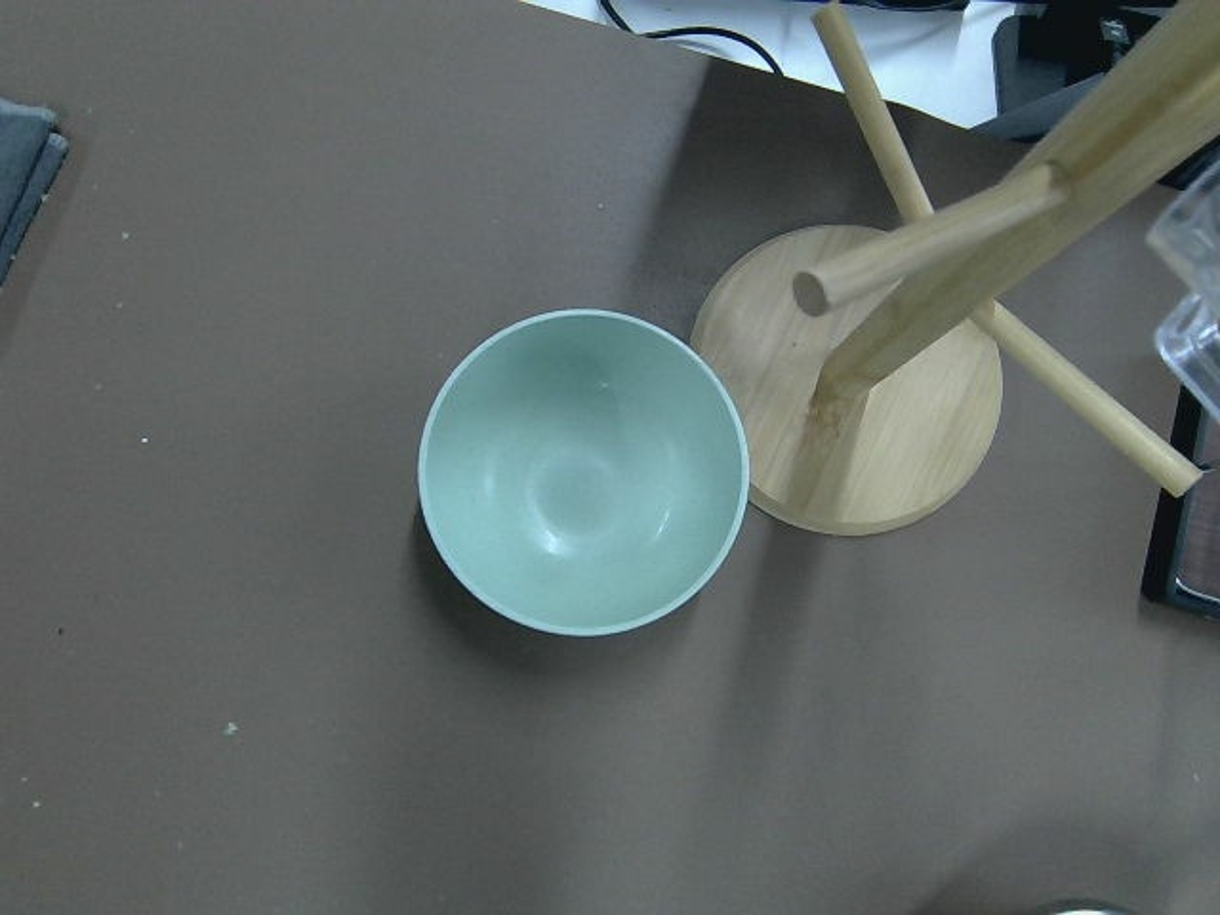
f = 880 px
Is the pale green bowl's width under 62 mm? no
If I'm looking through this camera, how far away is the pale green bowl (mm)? 408 mm
